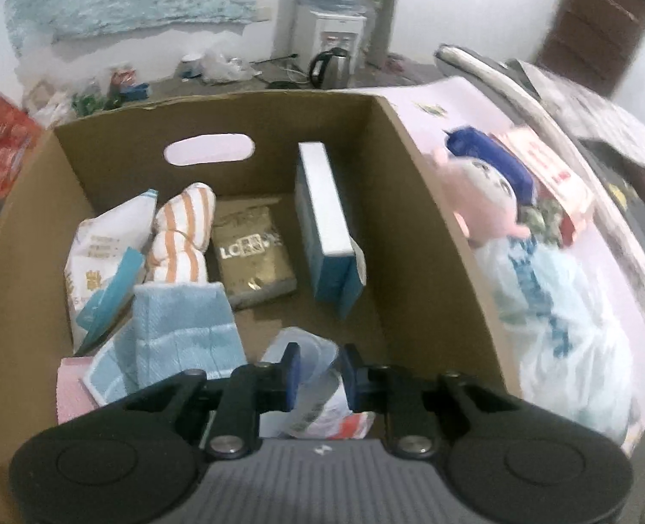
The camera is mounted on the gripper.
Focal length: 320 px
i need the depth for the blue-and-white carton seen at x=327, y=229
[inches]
8.1in
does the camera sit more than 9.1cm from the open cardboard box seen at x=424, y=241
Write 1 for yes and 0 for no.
1
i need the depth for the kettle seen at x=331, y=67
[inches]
49.0in
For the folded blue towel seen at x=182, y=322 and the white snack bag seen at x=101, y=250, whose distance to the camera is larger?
the white snack bag
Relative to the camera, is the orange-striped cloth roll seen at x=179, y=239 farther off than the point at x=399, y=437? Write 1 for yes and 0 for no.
1
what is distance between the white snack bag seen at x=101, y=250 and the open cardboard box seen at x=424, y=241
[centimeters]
23.1cm
